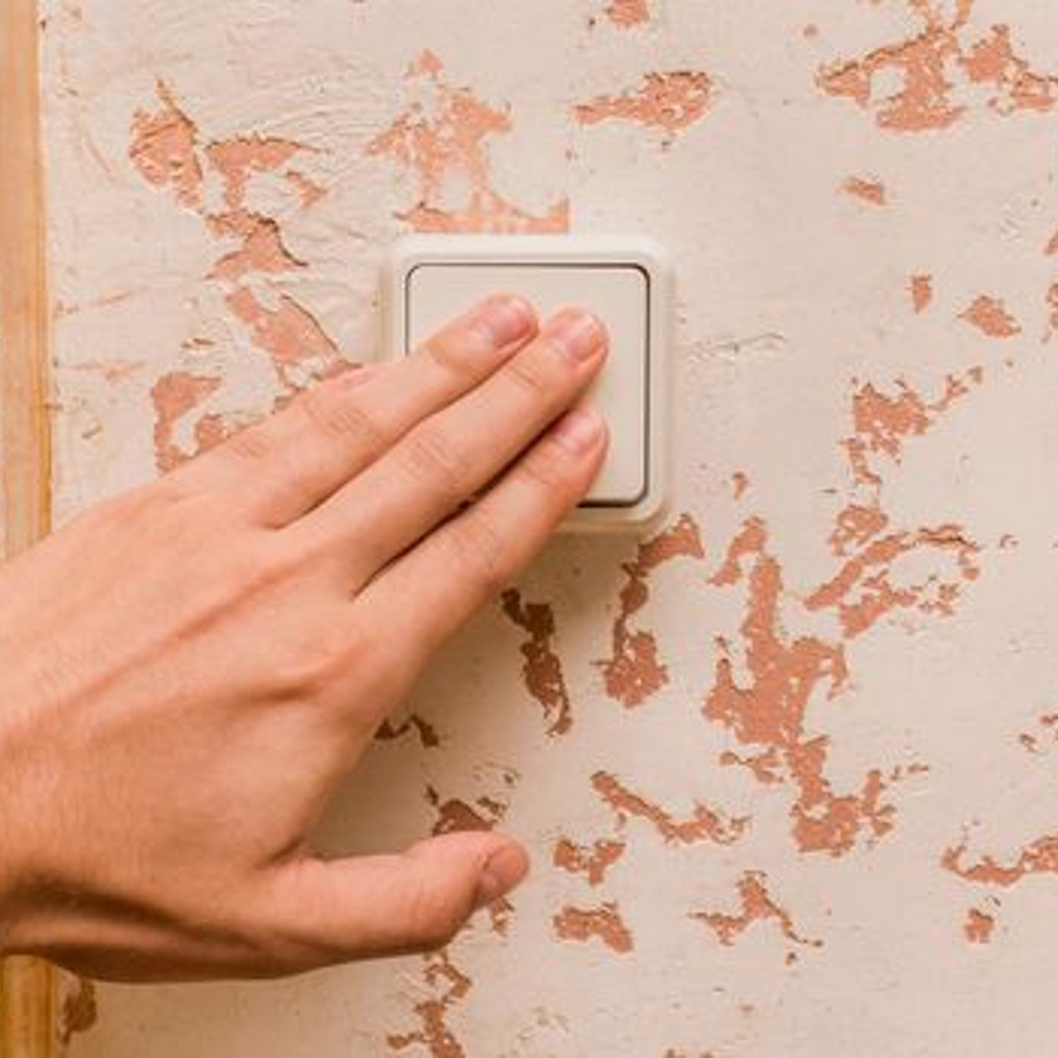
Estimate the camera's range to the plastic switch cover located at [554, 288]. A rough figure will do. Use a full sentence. The camera is separated from the plastic switch cover located at [554, 288] by 61 cm.
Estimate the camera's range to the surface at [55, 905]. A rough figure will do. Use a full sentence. The camera is separated from the surface at [55, 905] by 56 cm.
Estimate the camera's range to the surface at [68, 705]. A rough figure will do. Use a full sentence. The camera is separated from the surface at [68, 705] by 56 cm.
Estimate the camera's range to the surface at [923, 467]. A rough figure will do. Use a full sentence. The camera is separated from the surface at [923, 467] by 62 cm.
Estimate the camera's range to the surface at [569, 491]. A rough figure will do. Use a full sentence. The camera is separated from the surface at [569, 491] by 59 cm.
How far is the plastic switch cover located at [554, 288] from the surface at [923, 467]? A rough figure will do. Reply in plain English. Straight-line distance, the plastic switch cover located at [554, 288] to the surface at [923, 467]: 10 cm.
